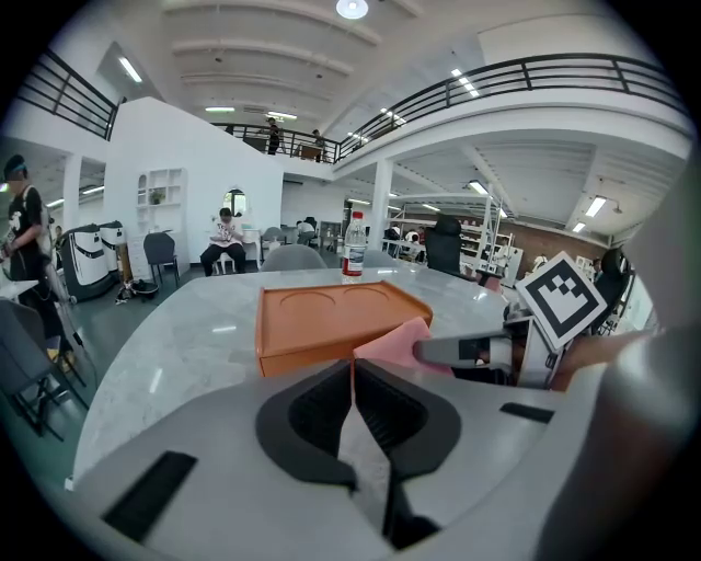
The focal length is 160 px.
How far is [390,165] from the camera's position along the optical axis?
2.836 meters

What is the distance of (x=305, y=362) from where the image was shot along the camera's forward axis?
161 millimetres

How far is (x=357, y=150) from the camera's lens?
326.6cm

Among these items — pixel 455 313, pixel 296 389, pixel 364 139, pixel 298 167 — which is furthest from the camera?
pixel 298 167

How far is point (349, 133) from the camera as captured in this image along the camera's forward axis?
381.8 cm

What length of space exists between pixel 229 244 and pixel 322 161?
12.469ft

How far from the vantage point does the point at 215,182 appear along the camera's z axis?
2180 mm

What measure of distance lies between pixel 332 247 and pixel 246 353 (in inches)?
210.15

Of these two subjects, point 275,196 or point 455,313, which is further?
point 275,196

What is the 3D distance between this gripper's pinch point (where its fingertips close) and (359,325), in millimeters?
94

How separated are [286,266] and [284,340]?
66.0 cm

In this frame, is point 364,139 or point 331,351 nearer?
point 331,351

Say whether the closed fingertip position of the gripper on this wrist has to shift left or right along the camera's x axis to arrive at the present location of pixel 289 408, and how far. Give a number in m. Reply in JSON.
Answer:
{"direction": "left", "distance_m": 0.032}

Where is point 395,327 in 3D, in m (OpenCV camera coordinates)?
(0.060, 0.063, 0.209)

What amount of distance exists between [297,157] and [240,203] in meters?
2.481

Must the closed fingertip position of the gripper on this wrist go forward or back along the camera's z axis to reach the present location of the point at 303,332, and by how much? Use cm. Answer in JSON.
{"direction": "forward", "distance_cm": 6.9}

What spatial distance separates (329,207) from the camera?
5190 millimetres

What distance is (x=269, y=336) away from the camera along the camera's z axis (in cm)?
16.2

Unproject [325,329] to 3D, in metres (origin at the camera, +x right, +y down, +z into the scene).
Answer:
(-0.029, 0.059, 0.190)

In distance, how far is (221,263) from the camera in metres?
2.087

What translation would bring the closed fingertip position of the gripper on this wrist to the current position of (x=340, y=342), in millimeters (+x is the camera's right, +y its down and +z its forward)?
(-20, 16, 64)

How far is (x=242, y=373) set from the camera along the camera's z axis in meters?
0.178

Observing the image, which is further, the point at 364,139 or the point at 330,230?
the point at 330,230

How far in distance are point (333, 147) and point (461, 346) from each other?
19.034 ft

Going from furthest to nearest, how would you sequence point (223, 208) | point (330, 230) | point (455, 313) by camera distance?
point (330, 230)
point (223, 208)
point (455, 313)

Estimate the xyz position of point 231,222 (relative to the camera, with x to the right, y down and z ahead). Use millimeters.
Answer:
(-1840, -875, 2167)

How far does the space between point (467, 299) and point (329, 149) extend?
5.642 meters
